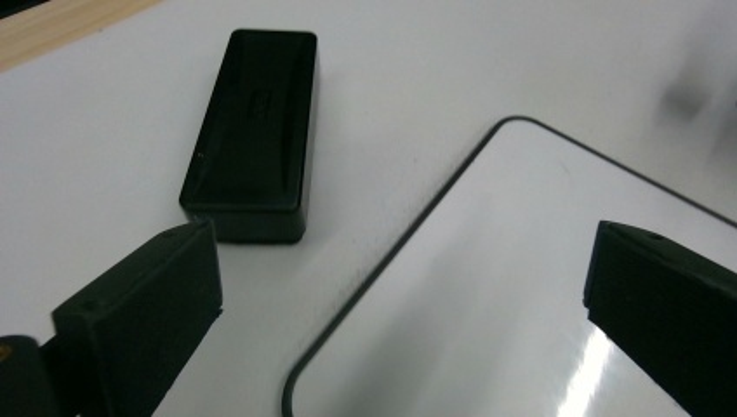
In this picture, how far from the camera is the black eraser seen at (252, 132)? Reply in plain English.

Looks like 17.2 cm.

Based on this photo, what's the distance between point (426, 66) and the black eraser seen at (252, 132)? Reply in plain English.

approx 13.5 cm

What's the depth of point (532, 291) in this frame? Reply in plain English.

Depth: 16.5 cm.

